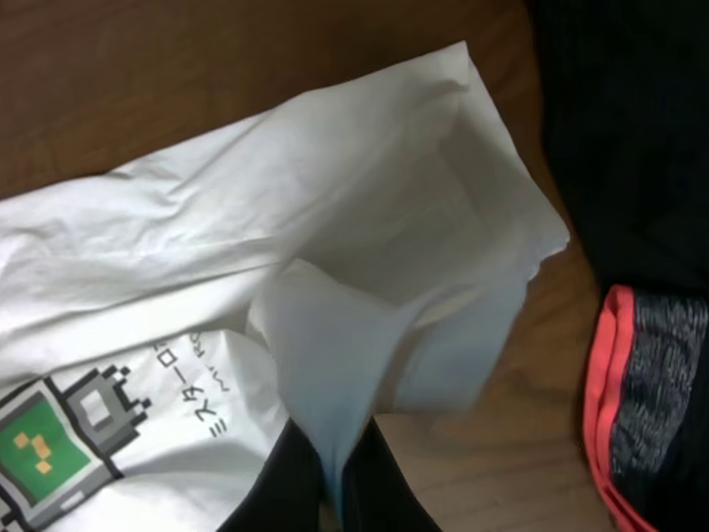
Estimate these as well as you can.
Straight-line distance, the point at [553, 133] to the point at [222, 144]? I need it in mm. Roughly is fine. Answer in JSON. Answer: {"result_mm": 236}
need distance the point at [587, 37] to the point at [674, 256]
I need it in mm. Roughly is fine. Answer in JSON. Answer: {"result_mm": 162}
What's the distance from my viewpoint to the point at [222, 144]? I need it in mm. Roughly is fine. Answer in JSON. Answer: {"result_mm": 348}
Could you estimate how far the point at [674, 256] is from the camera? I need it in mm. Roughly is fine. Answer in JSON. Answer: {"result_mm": 310}
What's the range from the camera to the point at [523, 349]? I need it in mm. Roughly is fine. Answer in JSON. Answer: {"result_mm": 329}
